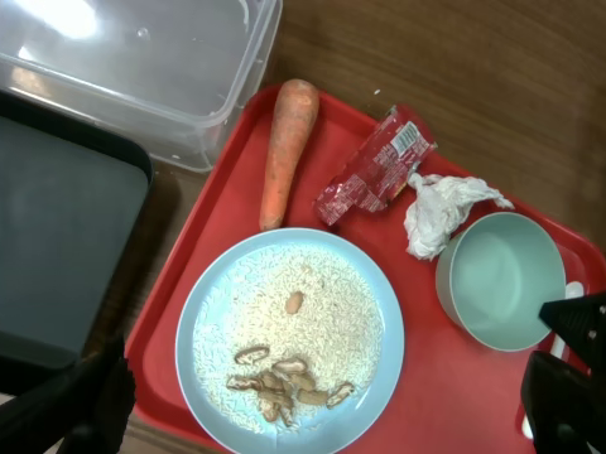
How far off is the spot at (260, 20) from whoever took this picture? (in inches) -> 13.9 inches
How far off is the spot at (213, 78) from whoever took this picture? (in inches) -> 14.2 inches
What's the depth of the spot at (86, 291) in this frame? (in inches) -> 12.6 inches
I'd like the distance from the camera to the spot at (203, 260). (in inches) -> 13.3 inches
So how far away from us is the spot at (231, 148) in this picture? (in inches) -> 13.6 inches
